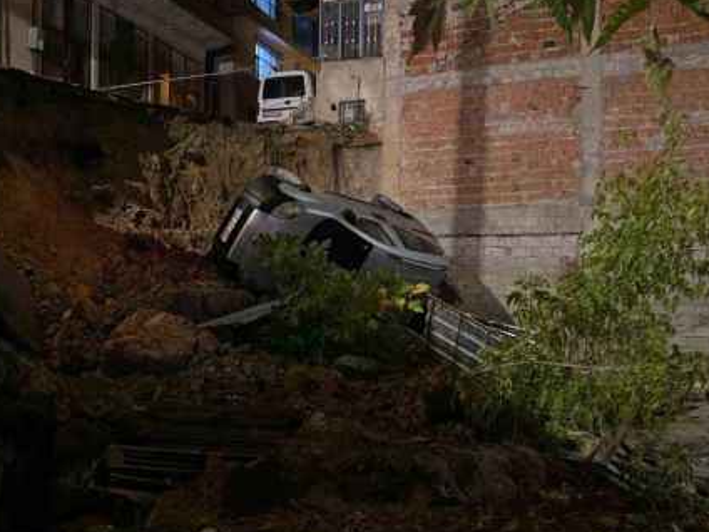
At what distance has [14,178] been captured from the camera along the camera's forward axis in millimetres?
9792

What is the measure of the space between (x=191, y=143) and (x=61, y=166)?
2.33 m

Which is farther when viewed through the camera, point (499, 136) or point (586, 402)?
point (499, 136)

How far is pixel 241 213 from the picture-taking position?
937 cm

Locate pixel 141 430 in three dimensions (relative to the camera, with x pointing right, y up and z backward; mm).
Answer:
(-1342, -1036, -4735)

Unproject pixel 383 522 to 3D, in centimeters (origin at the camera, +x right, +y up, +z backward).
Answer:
(13, -117, -350)

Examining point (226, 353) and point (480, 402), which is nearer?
point (480, 402)

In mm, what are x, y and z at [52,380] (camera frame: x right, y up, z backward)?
(-2184, -829, -5412)

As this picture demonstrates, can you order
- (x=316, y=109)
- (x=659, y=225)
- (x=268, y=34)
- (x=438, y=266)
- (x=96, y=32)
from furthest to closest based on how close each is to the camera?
(x=268, y=34)
(x=96, y=32)
(x=316, y=109)
(x=438, y=266)
(x=659, y=225)

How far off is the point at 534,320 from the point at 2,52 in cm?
1352

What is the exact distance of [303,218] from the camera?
9070 mm

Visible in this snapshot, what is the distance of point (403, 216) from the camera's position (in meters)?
10.2

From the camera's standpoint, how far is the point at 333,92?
1385cm

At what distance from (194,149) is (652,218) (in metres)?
9.58

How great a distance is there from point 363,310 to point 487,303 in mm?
4224

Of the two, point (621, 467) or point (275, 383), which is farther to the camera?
point (275, 383)

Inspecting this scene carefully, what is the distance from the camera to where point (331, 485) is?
3.82 m

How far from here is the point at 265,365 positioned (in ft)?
22.0

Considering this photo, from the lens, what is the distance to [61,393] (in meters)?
5.18

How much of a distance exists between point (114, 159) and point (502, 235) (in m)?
6.11

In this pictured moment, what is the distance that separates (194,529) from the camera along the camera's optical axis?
3254 mm

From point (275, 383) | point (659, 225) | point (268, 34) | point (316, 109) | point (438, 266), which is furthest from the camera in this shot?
point (268, 34)

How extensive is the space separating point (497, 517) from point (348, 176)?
9.67m
